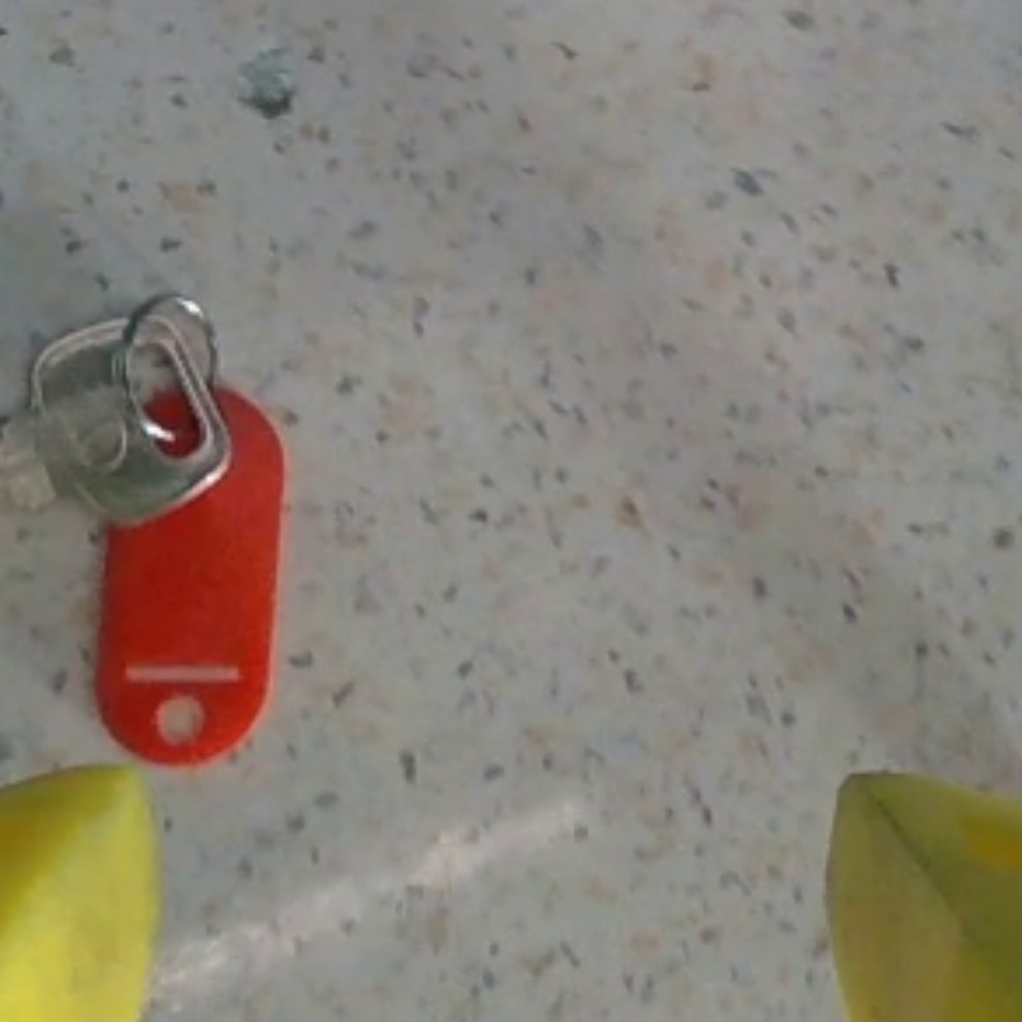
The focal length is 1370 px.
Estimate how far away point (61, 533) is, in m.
0.172
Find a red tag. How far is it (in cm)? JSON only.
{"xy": [187, 582], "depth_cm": 17.5}
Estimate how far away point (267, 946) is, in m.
0.183
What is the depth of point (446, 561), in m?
0.189
